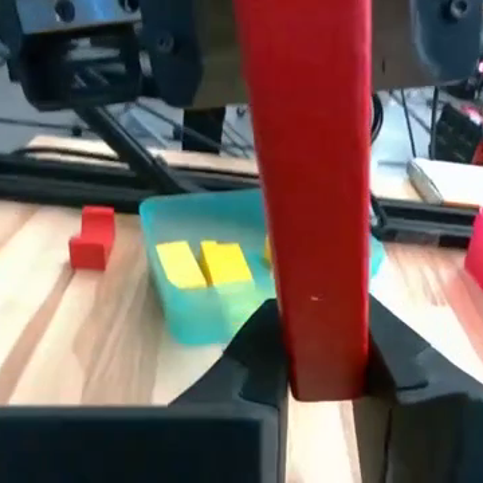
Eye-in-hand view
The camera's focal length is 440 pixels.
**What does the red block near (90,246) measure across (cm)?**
3.4 centimeters, roughly.

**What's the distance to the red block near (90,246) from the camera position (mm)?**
Roughly 387 millimeters.

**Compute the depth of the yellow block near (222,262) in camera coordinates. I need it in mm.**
Roughly 391 millimeters.

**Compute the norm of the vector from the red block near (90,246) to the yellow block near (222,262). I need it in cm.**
I get 11.7 centimeters.

